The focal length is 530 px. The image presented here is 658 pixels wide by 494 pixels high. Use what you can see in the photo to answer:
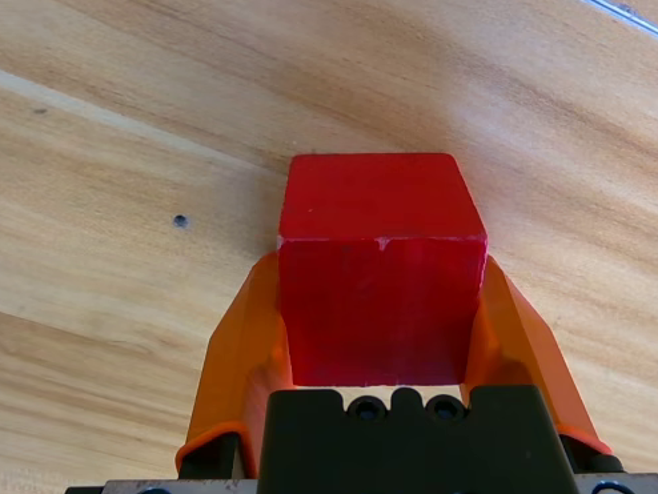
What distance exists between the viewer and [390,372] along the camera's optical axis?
0.12m

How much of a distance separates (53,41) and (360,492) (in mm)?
114

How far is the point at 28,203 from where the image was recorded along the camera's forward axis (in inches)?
5.56

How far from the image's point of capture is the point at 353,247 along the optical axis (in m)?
0.10

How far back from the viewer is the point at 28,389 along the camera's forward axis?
0.18 metres

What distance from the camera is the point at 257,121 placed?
12.7 cm

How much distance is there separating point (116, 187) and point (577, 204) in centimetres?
12.2

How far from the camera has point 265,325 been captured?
0.11 m

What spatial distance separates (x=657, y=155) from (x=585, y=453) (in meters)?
0.08

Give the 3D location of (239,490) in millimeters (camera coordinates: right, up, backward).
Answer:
(-13, -36, -77)

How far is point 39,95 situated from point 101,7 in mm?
28

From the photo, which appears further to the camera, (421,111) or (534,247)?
(534,247)

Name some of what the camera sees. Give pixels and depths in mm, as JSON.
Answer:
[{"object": "red cube", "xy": [382, 265], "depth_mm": 103}]

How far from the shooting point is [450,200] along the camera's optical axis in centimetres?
11.0

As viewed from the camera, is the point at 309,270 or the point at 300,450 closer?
the point at 300,450

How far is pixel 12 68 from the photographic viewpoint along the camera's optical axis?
0.12 metres

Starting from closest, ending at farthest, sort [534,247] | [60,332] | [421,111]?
[421,111] → [534,247] → [60,332]

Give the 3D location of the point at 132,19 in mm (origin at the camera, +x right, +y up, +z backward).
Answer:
(-43, 50, -115)
